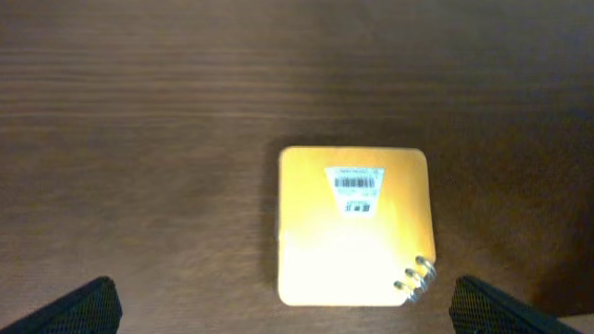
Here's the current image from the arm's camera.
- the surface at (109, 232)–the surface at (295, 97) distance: 5 inches.
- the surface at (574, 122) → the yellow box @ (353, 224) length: 6 inches.
